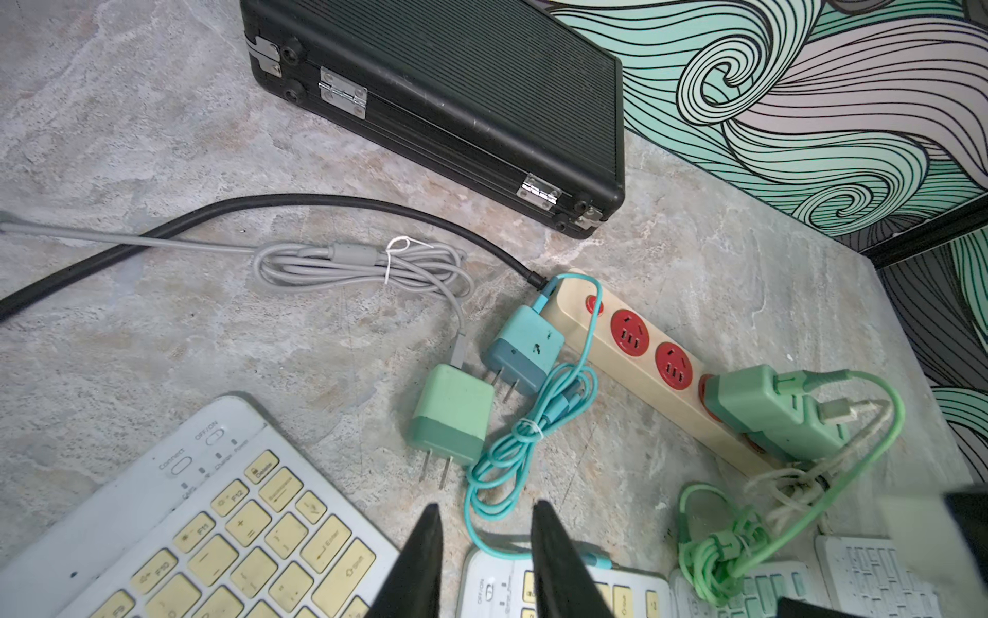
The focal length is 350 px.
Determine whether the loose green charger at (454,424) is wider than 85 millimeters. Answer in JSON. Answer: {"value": false}
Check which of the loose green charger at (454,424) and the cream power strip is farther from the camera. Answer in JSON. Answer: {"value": "cream power strip"}
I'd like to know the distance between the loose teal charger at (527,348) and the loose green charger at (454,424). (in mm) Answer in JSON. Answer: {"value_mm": 70}
